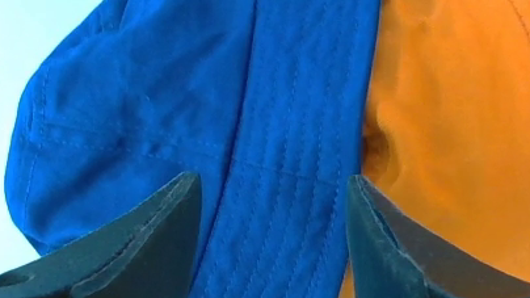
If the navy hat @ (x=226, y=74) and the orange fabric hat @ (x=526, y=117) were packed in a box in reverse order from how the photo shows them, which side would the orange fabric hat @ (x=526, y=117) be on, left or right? left
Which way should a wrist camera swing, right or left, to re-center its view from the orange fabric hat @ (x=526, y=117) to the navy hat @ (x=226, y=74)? left
